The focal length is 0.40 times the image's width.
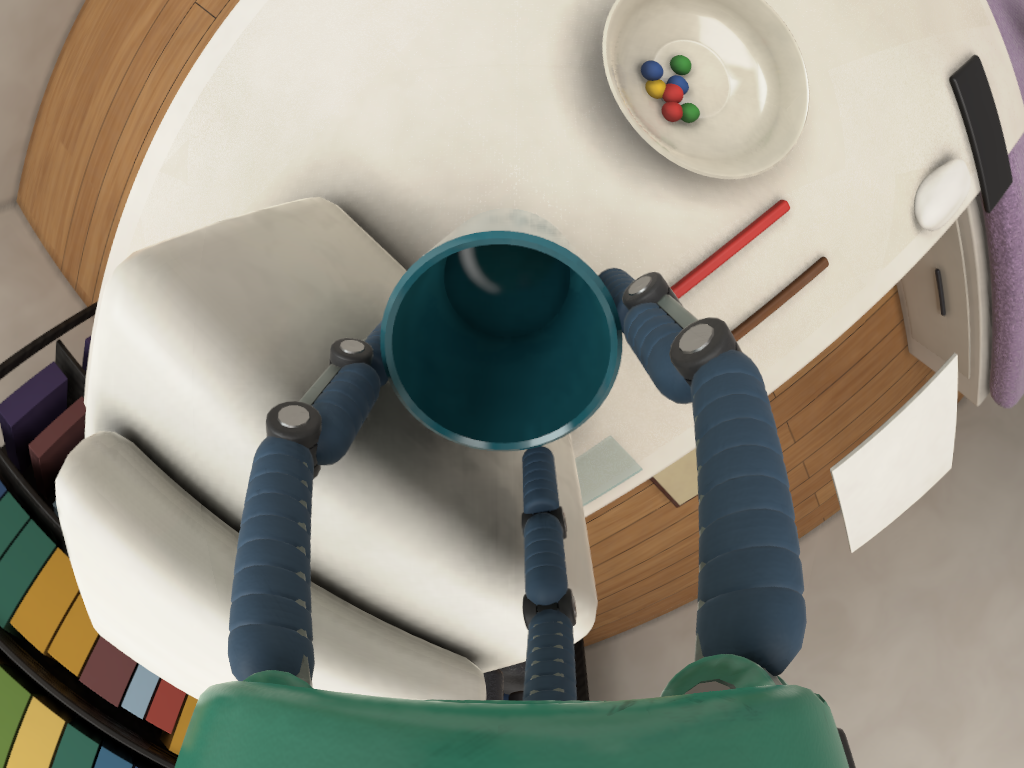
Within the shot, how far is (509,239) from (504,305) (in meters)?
0.109

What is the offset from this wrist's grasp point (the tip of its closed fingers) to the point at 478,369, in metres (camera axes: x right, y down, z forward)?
(-0.017, -0.003, 0.025)

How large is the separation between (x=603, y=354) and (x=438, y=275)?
9.9cm

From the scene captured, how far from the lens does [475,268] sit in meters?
0.210

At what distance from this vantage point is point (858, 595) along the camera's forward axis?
1183mm

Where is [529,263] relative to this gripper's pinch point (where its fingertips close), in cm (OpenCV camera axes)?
(0.8, -6.0, 4.1)

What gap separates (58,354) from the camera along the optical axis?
0.641 metres

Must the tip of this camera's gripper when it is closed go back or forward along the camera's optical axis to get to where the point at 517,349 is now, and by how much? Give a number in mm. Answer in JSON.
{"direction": "forward", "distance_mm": 48}

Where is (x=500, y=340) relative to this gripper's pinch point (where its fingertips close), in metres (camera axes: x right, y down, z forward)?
(-0.008, -0.020, 0.058)

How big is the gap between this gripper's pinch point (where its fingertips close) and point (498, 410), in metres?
0.016

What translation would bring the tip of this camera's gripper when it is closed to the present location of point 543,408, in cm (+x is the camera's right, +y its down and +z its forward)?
(1.1, 1.4, -0.5)

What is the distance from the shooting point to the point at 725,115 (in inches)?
8.75

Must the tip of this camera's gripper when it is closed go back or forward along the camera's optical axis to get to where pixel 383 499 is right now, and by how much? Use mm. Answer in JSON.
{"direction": "back", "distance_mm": 24}

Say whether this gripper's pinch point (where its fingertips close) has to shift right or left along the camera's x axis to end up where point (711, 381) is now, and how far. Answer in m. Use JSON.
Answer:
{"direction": "right", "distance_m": 0.036}

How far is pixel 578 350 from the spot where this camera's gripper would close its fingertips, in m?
0.029

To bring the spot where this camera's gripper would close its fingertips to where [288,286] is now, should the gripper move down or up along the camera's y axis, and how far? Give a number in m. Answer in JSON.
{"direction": "up", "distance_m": 0.040}

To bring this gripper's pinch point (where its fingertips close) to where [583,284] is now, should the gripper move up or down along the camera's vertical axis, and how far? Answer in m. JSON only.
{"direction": "up", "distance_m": 0.038}

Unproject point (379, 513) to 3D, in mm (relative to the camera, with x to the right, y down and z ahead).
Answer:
(-50, 48, 141)

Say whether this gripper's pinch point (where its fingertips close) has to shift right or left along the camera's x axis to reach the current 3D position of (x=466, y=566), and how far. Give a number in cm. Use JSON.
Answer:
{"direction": "left", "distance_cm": 2.0}

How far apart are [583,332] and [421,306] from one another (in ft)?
0.229
